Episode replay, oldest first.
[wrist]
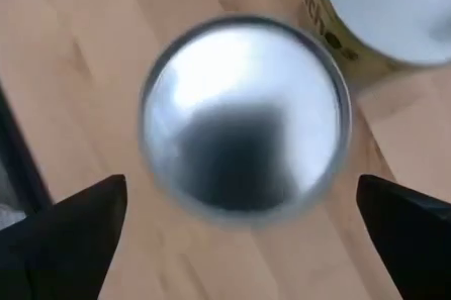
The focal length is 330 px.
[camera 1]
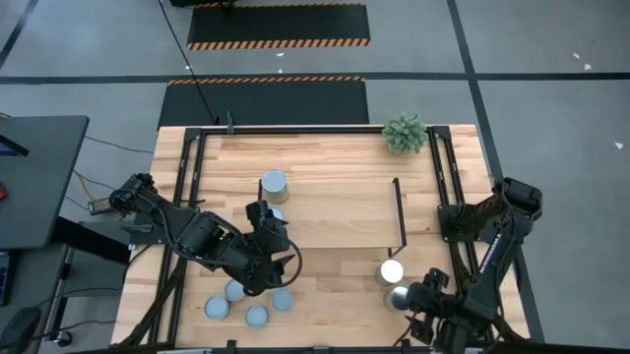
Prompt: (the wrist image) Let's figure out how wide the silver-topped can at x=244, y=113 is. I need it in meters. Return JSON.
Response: {"estimate_m": 0.064}

